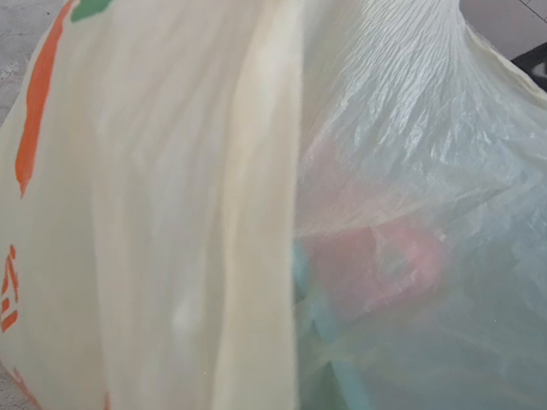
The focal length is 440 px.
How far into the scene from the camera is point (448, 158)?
204 mm

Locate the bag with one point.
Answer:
(214, 155)

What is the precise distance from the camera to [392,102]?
7.31 inches

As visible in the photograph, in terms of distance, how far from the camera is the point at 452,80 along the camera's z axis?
18.8 cm

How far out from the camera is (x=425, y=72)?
0.183 meters

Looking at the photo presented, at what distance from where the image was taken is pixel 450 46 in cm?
18.1

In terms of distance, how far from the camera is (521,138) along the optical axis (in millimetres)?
210

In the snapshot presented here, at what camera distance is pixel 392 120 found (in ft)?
0.622

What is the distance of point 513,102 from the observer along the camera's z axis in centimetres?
20.2
